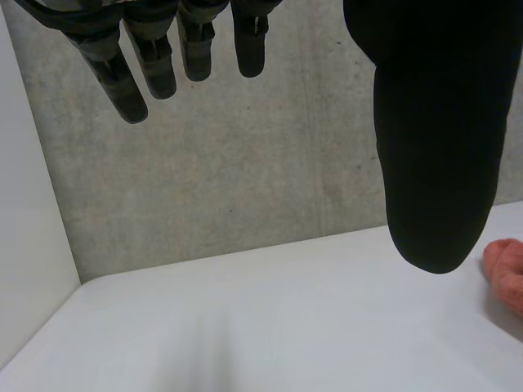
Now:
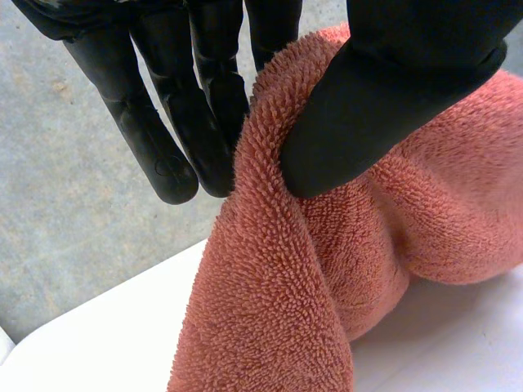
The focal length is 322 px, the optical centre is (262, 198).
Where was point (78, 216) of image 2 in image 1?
[164, 189]
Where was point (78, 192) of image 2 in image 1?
[171, 168]
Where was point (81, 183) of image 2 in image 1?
[177, 160]
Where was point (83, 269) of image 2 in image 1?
[153, 238]
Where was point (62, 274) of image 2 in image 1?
[135, 236]
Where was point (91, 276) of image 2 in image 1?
[158, 246]
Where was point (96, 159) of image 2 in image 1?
[197, 143]
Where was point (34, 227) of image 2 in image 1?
[127, 188]
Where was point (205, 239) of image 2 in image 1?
[268, 247]
